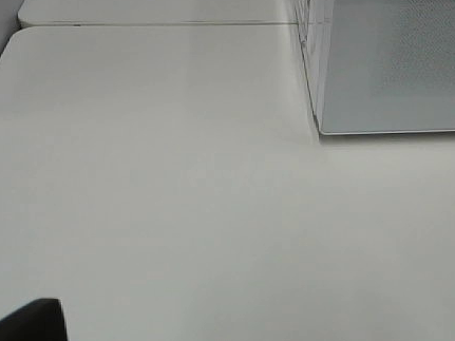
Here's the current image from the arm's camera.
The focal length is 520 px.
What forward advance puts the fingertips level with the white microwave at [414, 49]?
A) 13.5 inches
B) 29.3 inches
A) 13.5 inches
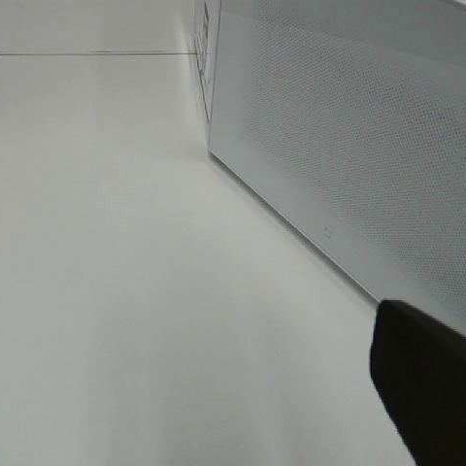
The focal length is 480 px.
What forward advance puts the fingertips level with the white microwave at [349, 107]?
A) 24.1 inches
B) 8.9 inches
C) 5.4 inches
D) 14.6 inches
B) 8.9 inches
